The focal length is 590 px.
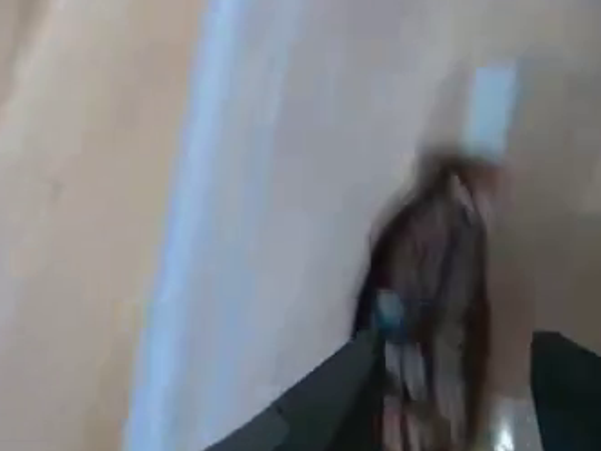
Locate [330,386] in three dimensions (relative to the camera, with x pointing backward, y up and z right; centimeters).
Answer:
(-7.9, -2.2, 0.4)

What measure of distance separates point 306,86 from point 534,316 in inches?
3.77

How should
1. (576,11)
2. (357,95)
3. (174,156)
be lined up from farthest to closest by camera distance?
1. (174,156)
2. (357,95)
3. (576,11)

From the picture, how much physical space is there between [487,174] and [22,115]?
17.3cm

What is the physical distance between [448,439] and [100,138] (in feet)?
0.514

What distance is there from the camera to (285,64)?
7.34 inches

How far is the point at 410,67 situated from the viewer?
168mm

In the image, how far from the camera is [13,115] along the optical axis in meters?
0.238

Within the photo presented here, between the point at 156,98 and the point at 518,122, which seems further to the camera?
the point at 156,98

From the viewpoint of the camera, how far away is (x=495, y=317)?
15.3 centimetres

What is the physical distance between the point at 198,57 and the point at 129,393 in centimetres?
11.5

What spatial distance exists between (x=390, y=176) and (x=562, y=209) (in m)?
0.049

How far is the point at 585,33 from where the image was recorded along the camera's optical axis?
14.6 centimetres

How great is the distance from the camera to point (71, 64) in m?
0.226

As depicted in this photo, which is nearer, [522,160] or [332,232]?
[522,160]

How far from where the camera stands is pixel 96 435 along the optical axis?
8.47 inches

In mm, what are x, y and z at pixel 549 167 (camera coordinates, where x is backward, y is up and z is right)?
(-149, 16, 66)

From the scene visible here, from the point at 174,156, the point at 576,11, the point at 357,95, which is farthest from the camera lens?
the point at 174,156

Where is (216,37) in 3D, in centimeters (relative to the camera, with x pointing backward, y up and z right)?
(-19.8, 6.0, -2.6)

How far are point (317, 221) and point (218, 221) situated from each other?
0.035 metres

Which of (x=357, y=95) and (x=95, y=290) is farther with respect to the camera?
(x=95, y=290)

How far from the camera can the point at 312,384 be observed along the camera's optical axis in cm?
8.0

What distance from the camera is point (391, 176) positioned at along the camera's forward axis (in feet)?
0.554
